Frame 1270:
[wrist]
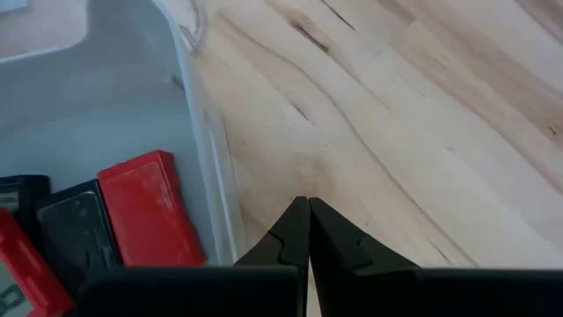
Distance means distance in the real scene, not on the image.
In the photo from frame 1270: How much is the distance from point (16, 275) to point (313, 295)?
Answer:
It comes to 14.7 cm.
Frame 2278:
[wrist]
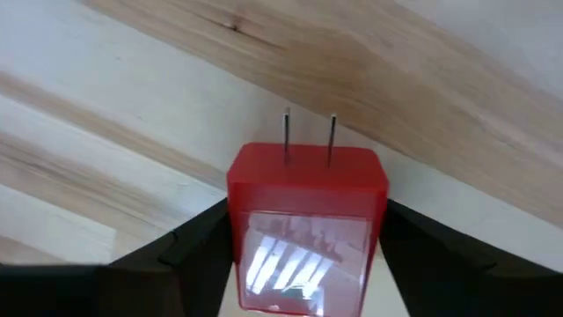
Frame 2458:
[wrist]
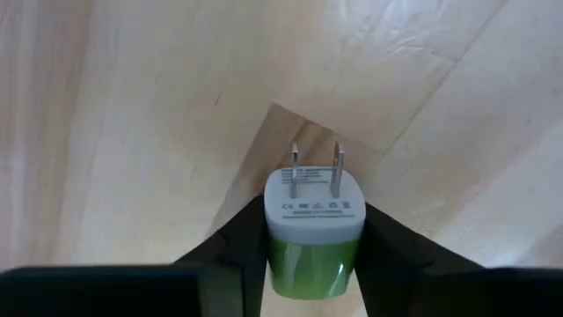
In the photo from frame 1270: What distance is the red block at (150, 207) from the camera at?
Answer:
Roughly 14.3 cm from the viewpoint.
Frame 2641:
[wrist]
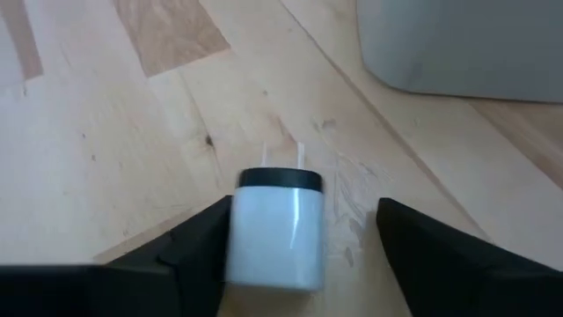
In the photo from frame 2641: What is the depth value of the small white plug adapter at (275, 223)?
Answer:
That's 7.8 cm.
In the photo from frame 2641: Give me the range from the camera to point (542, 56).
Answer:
I'd estimate 11.0 cm.
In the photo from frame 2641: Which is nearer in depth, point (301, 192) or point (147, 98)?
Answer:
Point (301, 192) is closer.
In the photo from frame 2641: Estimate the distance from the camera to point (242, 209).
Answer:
8.2 cm or so.
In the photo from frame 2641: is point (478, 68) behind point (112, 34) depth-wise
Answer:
No.
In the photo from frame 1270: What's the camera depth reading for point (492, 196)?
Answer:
Depth: 16.0 cm.
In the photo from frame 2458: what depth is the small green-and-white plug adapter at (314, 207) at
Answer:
It's 8.3 cm away.
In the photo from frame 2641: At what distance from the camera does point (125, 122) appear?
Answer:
Around 12.7 cm.
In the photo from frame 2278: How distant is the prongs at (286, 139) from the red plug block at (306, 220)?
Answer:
Around 2.7 cm.
